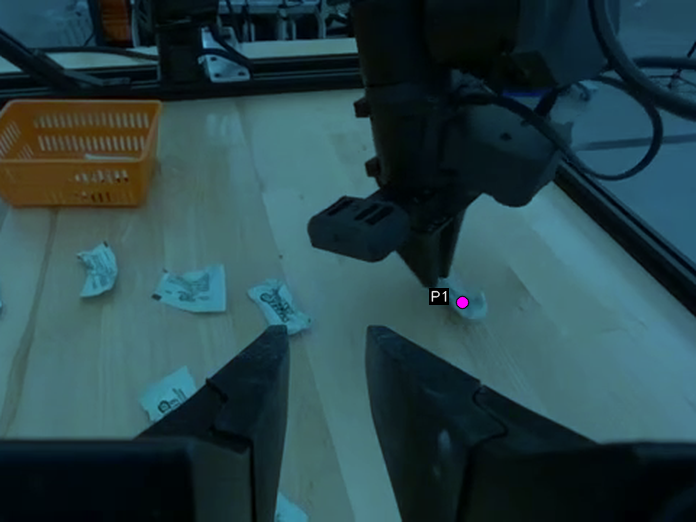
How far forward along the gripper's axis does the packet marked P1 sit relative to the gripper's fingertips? Approximately 22.7 cm
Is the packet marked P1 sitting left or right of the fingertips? Right
